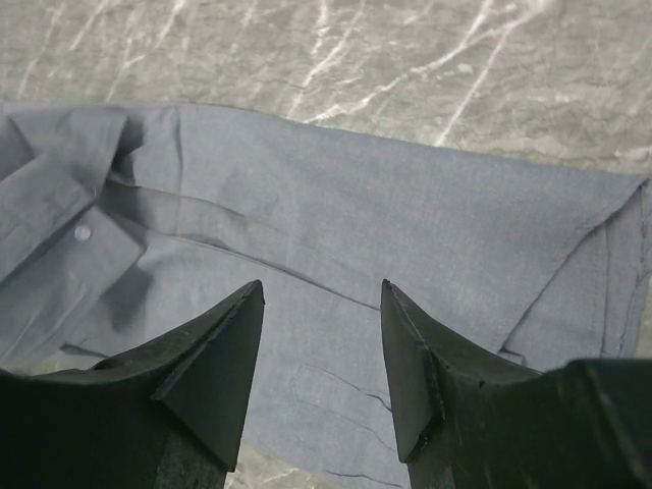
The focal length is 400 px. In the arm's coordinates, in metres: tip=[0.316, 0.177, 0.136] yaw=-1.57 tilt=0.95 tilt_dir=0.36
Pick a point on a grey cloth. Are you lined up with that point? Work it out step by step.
Grey cloth: at (524, 255)
Spot straight below the gripper: (412, 268)
Error right in the picture ≈ 0.067 m
Error up in the picture ≈ 0.010 m
Picture right, in the arm's axes = (cos(yaw), sin(yaw)) = (cos(-1.57), sin(-1.57)) = (0.001, -1.000)
Picture up, in the arm's axes = (-sin(yaw), cos(yaw)) = (1.000, 0.001)
Move = error right · picture right + error up · picture up = 0.067 · (0.001, -1.000) + 0.010 · (1.000, 0.001) = (0.010, -0.067) m
Target = tip + move = (0.316, 0.177) + (0.010, -0.067) = (0.326, 0.110) m
Distance to move = √(0.010² + (-0.067)²) = 0.068 m
Lined up (within 0.02 m)? 0.068 ≥ 0.02, so no
